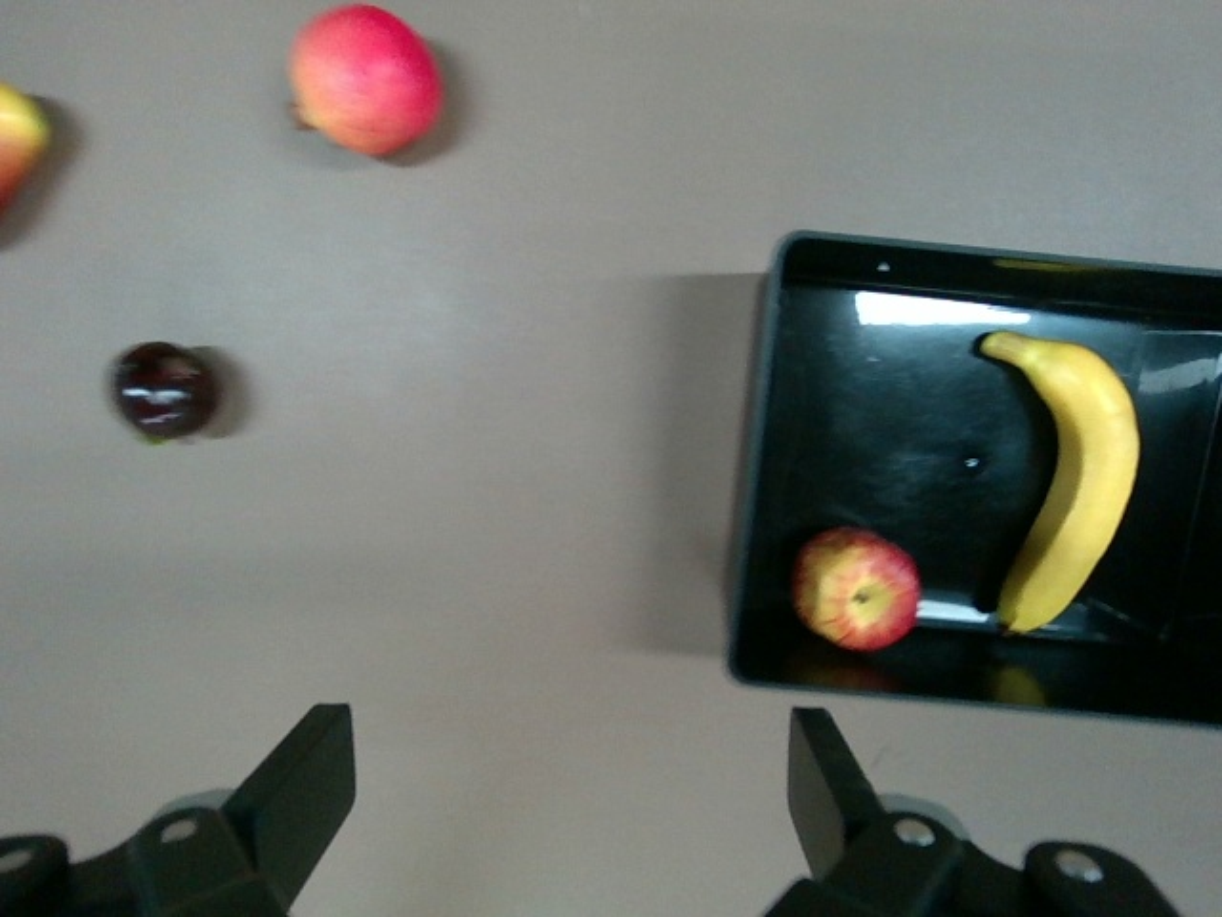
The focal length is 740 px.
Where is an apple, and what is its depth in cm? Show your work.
Position in the image: (854, 581)
Edges: (793, 579), (916, 597)
Size in pixels = sqrt((916 - 793)**2 + (597 - 579)**2) = 124 px
Physical size ~ 7.1 cm
Depth = focal length * physical size / size in pixels = 740 * 7.1 / 124 = 42.4 cm
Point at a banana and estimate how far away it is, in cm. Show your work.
Position in the image: (1083, 392)
Edges: (1056, 340), (1073, 596)
Size in pixels = sqrt((1073 - 1056)**2 + (596 - 340)**2) = 257 px
Physical size ~ 15.8 cm
Depth = focal length * physical size / size in pixels = 740 * 15.8 / 257 = 45.5 cm
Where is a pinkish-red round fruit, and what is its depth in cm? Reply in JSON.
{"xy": [363, 71], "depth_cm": 38.9}
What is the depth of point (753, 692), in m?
0.514
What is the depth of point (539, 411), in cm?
48.6
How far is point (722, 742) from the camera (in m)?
0.521
